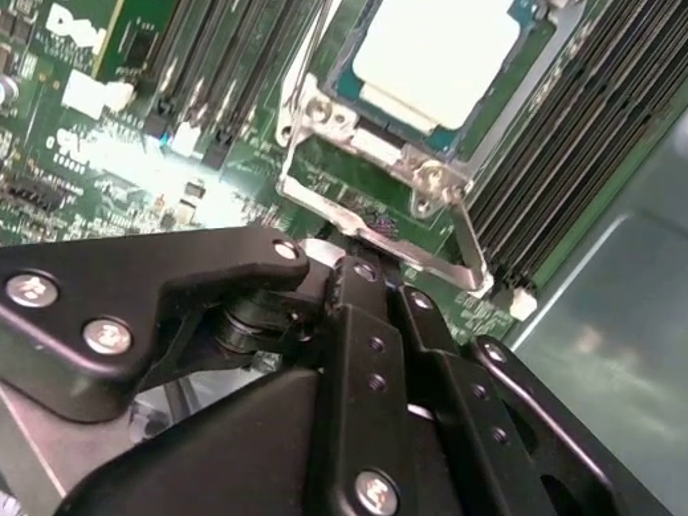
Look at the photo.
1. Let me know the depth of the spot at pixel x=422, y=60.
16.9 centimeters from the camera.
2. From this vantage point, how far off is the spot at pixel x=408, y=471?
I'd say 6.8 centimeters.
3. How far off is the spot at pixel x=318, y=449 from whoever took this picture?
The spot at pixel x=318, y=449 sits about 6.9 centimeters away.
4. Quick one: depth of the spot at pixel x=578, y=471?
Around 9.8 centimeters.
5. Out of the spot at pixel x=279, y=480 and the spot at pixel x=145, y=169, which is closer in?
The nearer one is the spot at pixel x=279, y=480.
6. Let me know the depth of the spot at pixel x=317, y=419.
Approximately 7.6 centimeters.
